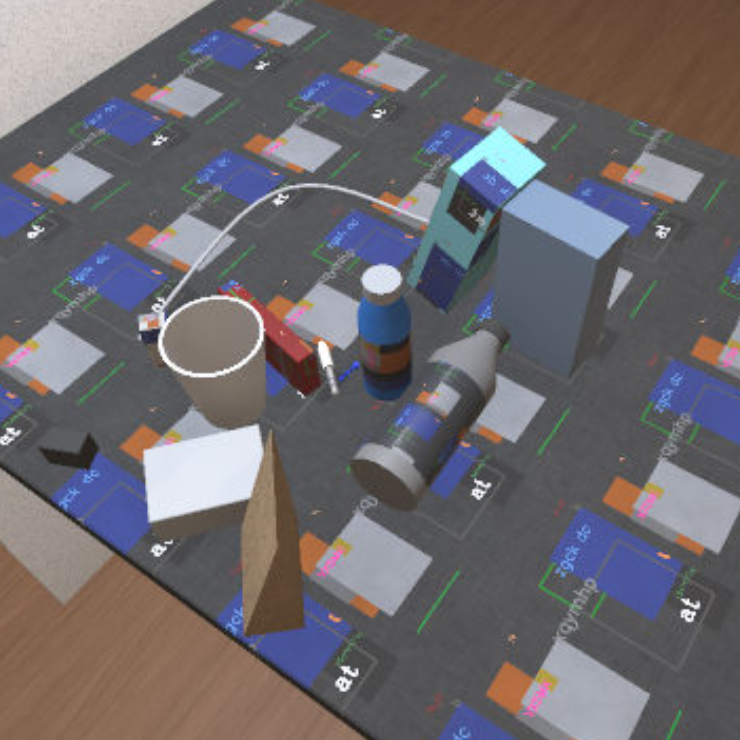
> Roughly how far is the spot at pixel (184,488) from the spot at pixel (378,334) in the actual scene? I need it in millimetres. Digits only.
188
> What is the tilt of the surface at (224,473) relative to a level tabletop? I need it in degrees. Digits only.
0
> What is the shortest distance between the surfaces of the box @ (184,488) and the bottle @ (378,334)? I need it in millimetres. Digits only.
100
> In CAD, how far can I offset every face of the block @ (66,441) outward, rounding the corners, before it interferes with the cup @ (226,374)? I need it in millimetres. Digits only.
84
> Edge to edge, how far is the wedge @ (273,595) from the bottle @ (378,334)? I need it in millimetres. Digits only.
130
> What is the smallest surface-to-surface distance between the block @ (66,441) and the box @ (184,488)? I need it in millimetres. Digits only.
54
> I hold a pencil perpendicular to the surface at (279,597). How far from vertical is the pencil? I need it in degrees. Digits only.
90
